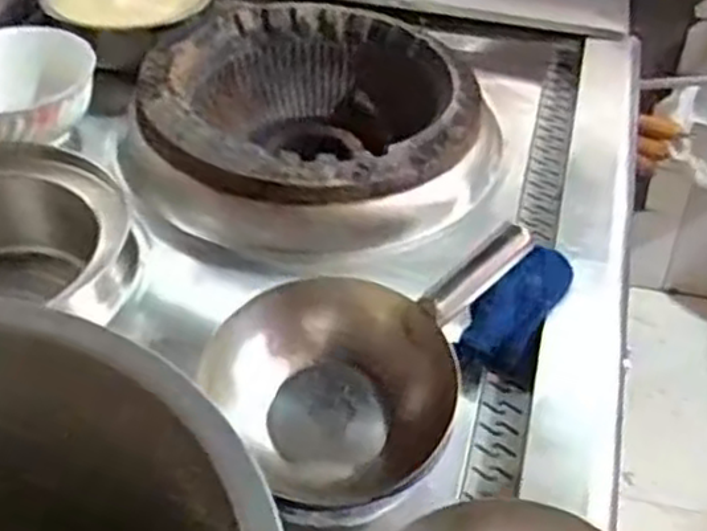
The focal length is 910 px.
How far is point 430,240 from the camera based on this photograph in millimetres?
1028

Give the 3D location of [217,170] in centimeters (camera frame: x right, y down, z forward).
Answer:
(-14.2, -10.1, 98.3)

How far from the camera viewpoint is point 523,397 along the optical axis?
0.826 meters

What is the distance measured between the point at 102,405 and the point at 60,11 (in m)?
0.751

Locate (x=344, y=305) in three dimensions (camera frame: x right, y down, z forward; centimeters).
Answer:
(-0.5, 3.3, 75.0)

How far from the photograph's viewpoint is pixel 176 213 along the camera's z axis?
3.389ft

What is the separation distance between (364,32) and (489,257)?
0.611m

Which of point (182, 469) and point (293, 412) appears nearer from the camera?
point (182, 469)

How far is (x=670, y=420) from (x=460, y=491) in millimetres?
1182

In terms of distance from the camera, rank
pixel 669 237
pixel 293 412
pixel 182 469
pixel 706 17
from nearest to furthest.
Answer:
pixel 182 469, pixel 293 412, pixel 706 17, pixel 669 237

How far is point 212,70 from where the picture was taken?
1.289 m

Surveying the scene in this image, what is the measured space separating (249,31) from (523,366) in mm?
654

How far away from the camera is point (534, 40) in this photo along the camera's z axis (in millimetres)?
1336

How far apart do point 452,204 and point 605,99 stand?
0.397 meters

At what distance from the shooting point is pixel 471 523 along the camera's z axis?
605 millimetres

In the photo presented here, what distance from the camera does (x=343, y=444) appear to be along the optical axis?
0.762 m

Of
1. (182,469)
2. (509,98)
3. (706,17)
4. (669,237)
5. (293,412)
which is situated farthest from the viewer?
(669,237)

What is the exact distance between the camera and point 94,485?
0.690 meters

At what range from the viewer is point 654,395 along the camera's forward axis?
184.3 cm

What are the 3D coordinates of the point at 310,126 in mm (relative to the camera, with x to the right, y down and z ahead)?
(-55, -187, 1240)

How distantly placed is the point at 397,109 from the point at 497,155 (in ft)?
0.557

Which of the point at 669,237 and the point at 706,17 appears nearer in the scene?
the point at 706,17

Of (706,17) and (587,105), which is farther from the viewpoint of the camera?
(706,17)
